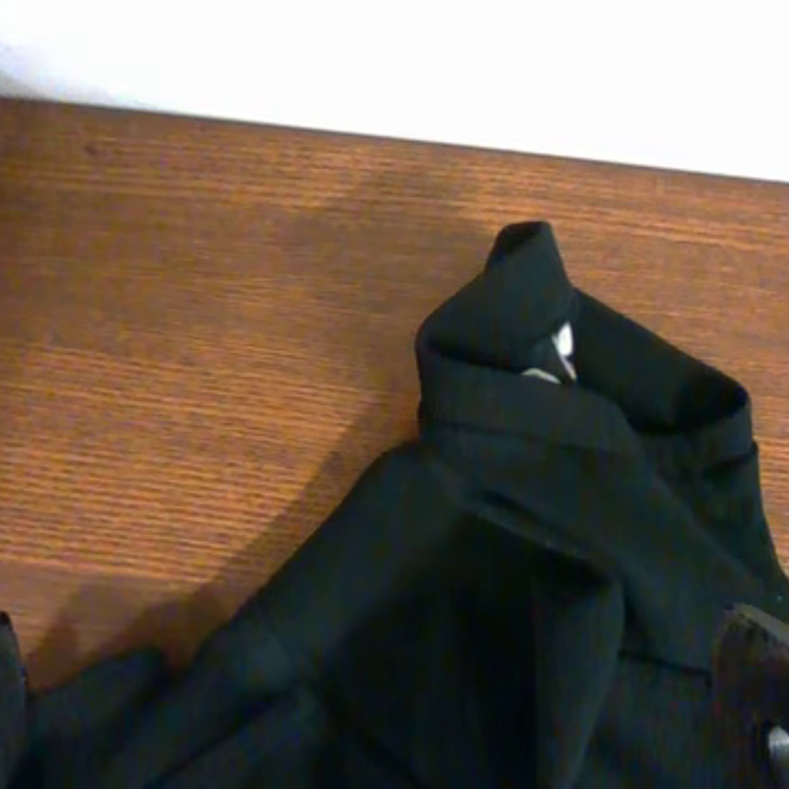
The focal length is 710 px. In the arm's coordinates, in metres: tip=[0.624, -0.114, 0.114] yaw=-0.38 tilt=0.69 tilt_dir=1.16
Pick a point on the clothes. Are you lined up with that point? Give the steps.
Clothes: pixel (549, 395)
Spot straight below the gripper: (358, 604)
Error right in the picture: about 0.053 m
Error up in the picture: about 0.059 m
Picture right, in the arm's axes = (cos(yaw), sin(yaw)) = (cos(-0.38), sin(-0.38)) = (0.929, -0.371)
Picture up, in the arm's axes = (-sin(yaw), cos(yaw)) = (0.371, 0.929)
Move = error right * picture right + error up * picture up = 0.053 * (0.929, -0.371) + 0.059 * (0.371, 0.929) = (0.071, 0.035) m
Goal = tip + move = (0.624, -0.114) + (0.071, 0.035) = (0.695, -0.079) m
Length of the move = sqrt(0.071^2 + 0.035^2) = 0.079 m
Lined up (within 0.02 m)? 0.079 >= 0.02, so no
